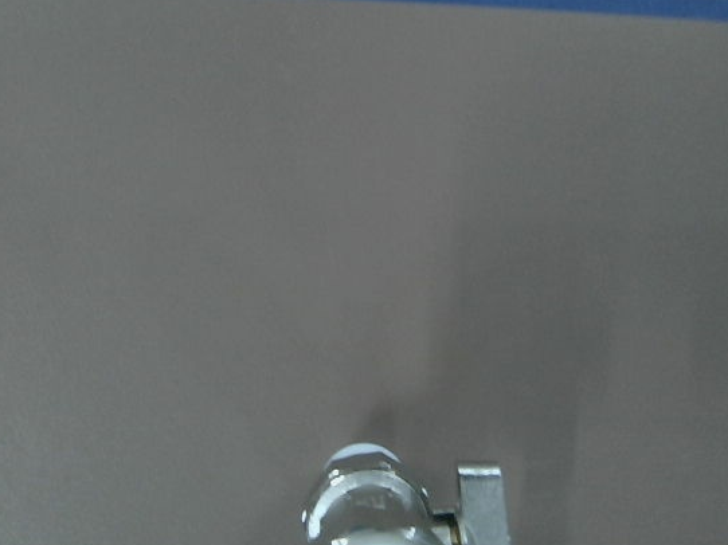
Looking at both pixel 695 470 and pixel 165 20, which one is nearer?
pixel 165 20

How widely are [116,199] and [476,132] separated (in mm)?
133

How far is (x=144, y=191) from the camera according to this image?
223 millimetres

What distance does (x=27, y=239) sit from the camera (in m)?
0.222

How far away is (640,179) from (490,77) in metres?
0.067

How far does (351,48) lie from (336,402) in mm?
129

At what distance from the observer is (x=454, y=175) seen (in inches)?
8.95

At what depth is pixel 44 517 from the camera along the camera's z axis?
230 millimetres

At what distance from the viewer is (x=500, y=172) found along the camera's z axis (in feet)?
0.749

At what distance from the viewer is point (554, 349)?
23.4cm

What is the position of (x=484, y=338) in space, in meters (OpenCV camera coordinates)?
(0.044, 0.025, 0.232)

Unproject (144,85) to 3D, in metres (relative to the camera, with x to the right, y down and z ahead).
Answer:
(-0.079, -0.067, 0.220)

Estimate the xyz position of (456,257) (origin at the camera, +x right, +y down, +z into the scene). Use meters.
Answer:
(0.034, -0.006, 0.230)

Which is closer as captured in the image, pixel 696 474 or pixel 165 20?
pixel 165 20

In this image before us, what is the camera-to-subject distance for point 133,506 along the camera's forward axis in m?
0.231

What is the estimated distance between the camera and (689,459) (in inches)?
9.43

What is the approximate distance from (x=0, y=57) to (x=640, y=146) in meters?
0.233

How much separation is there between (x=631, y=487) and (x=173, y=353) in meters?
0.179

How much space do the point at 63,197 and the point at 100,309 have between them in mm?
42

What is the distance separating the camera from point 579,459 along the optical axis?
238 millimetres
